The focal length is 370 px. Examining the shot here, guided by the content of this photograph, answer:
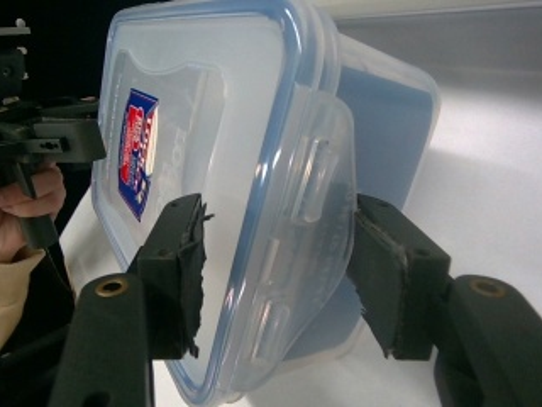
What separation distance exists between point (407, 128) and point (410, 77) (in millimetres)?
15

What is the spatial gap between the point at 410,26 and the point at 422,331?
0.174 m

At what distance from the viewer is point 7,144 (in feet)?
0.669

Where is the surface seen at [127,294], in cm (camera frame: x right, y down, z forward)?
(-2.4, 1.5, 5.9)

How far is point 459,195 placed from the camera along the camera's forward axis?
14.8 centimetres

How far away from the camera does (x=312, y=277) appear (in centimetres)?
9.4

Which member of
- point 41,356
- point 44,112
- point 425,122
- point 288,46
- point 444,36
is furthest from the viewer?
point 44,112

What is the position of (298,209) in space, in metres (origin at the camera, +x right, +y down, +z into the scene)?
(0.006, 0.001, 0.084)

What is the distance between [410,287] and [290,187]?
0.031 m

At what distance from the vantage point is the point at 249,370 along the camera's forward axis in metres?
0.096

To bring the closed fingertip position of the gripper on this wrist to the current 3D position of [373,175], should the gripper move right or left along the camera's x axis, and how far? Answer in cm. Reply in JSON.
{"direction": "right", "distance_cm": 3.0}

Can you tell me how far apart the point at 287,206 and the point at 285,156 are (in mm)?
11

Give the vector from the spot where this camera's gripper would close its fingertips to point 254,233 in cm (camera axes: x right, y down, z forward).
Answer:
(-0.4, 0.0, -3.0)

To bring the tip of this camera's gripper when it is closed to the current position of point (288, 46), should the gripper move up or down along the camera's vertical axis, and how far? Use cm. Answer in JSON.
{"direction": "up", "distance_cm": 4.0}

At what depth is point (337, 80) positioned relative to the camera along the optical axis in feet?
0.263

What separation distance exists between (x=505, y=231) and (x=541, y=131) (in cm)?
3.9

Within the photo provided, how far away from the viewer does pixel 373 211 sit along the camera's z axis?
0.297 ft

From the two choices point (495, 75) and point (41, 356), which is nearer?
point (41, 356)

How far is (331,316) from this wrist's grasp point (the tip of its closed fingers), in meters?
0.041

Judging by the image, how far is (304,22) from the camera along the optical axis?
7.7cm

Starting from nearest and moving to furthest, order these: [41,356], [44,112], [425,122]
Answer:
[41,356] < [425,122] < [44,112]

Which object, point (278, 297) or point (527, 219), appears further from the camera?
point (527, 219)

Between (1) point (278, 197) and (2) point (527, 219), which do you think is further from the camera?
(2) point (527, 219)

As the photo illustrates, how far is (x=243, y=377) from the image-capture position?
96 mm

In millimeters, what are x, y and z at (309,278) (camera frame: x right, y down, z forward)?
(9, 19, 94)

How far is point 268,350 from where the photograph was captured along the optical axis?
96 mm
